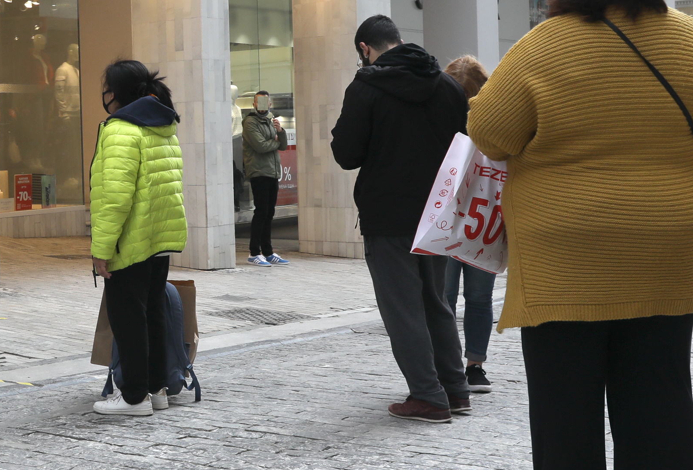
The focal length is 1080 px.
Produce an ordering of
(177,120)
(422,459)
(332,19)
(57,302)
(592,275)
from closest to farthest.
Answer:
(592,275), (422,459), (177,120), (57,302), (332,19)

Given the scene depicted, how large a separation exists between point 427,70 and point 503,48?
17.0m

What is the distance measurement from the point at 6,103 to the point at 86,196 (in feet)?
6.72

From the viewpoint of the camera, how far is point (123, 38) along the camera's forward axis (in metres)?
17.9

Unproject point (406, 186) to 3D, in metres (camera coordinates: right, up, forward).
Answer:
(0.30, 0.24, 5.33)

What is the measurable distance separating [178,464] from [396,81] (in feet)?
6.88

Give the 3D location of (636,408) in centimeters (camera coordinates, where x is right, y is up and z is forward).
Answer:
(93, -55, 346)

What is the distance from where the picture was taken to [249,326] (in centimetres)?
914

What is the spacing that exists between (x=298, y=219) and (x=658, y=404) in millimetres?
13565

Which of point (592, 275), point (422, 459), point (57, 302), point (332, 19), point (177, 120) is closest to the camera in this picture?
point (592, 275)

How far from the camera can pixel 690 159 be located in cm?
341

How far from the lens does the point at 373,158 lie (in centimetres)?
538

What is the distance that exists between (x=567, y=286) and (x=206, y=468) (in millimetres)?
1954

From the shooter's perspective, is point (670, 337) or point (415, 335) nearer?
point (670, 337)

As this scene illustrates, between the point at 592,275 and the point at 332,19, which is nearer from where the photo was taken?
the point at 592,275

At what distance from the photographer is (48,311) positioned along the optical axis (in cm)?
968

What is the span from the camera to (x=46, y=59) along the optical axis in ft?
54.8

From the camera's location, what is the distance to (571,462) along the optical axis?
136 inches

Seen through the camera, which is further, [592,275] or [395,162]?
[395,162]

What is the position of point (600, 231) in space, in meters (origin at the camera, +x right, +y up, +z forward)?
(0.79, 0.01, 3.34)

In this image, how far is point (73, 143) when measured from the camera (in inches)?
675

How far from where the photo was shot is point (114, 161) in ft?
17.8

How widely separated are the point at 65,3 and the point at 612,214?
14.8 m
